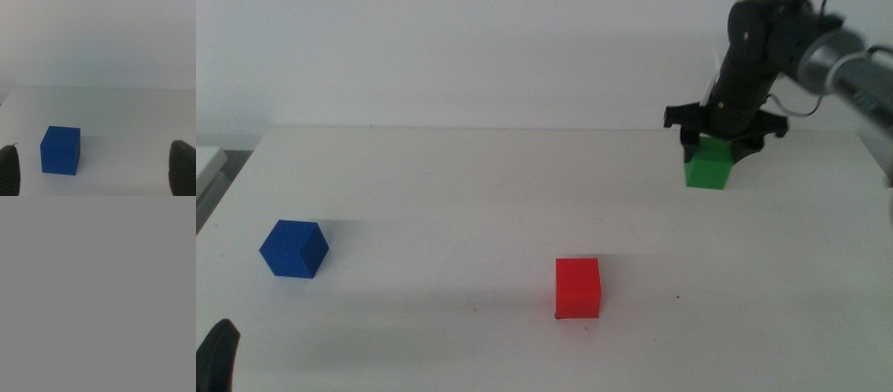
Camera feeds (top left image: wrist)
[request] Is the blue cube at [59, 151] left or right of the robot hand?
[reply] left
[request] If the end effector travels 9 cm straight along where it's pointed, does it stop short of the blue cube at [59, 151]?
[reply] yes
